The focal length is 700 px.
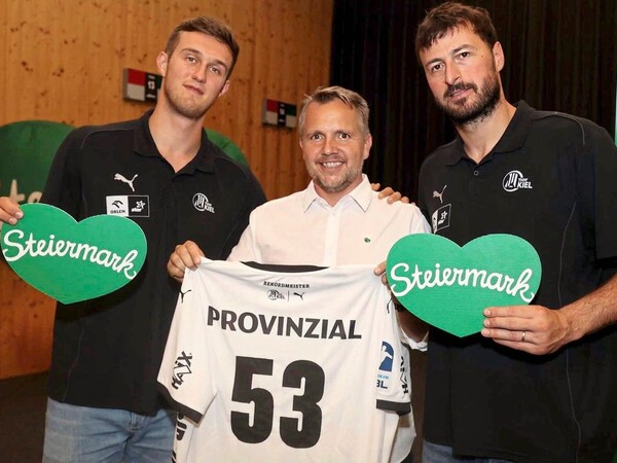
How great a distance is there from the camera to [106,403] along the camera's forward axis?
2073 mm

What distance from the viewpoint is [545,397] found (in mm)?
1733

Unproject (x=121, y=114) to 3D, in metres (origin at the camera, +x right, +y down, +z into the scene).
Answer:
(-1.67, -1.05, 6.32)

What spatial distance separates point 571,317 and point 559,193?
346 mm

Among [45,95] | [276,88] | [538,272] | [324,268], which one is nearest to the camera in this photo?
[538,272]

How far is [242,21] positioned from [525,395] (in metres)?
6.38

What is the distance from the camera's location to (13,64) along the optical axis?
546 centimetres

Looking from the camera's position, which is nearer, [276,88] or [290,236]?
[290,236]

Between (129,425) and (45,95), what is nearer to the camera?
(129,425)

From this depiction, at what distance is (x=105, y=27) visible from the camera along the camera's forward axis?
611cm

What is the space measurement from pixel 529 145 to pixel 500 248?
0.36 m

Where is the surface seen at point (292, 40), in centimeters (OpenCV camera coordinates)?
(-18, -223, 812)

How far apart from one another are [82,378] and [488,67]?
1.48 meters

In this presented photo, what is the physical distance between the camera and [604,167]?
170 centimetres

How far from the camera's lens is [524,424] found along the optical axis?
174 centimetres

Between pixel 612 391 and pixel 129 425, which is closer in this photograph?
pixel 612 391

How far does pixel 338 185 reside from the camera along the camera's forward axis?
2115 mm

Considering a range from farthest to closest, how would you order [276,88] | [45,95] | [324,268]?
[276,88]
[45,95]
[324,268]

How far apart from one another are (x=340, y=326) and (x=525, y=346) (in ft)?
1.93

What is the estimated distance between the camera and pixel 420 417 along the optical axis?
15.3 feet

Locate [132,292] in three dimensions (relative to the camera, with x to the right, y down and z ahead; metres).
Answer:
(-0.53, 0.19, 2.13)

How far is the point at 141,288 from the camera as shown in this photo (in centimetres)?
213

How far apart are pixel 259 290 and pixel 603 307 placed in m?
0.94
